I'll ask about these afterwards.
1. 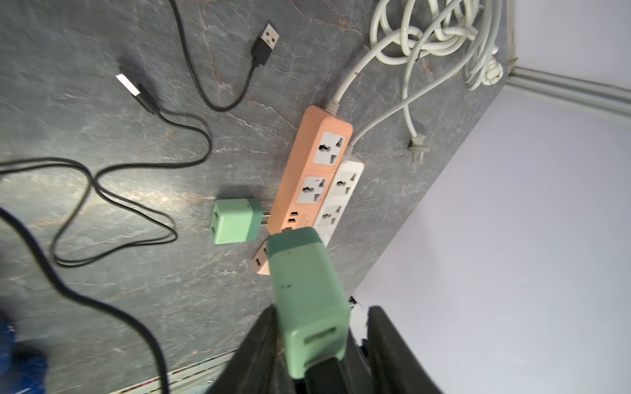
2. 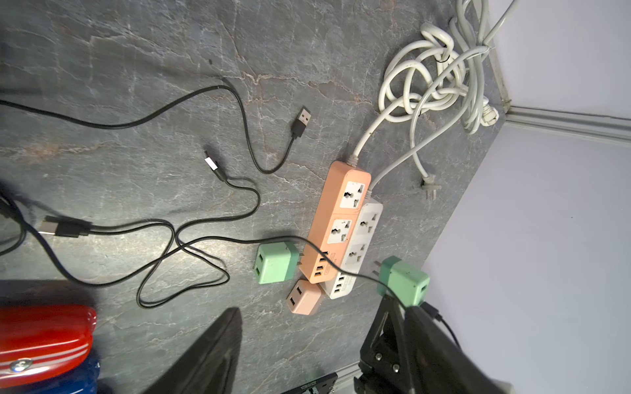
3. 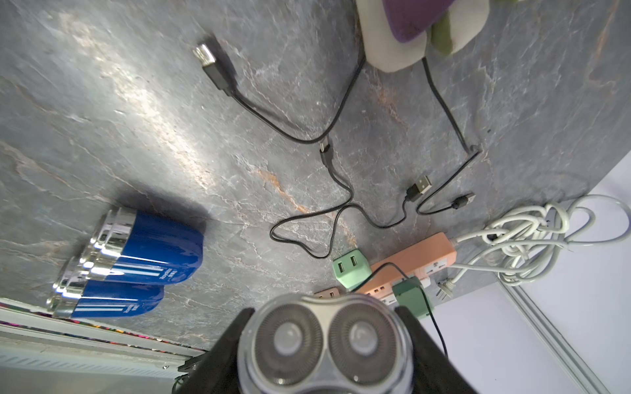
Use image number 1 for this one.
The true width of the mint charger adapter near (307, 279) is 2.5 centimeters.
